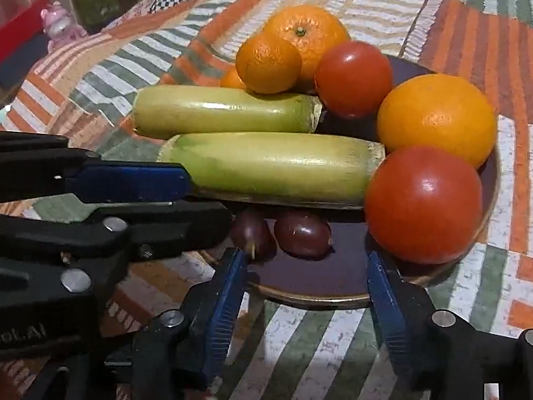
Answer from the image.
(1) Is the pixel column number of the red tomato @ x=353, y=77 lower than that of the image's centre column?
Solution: no
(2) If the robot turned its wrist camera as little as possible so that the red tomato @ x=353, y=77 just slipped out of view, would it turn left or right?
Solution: left
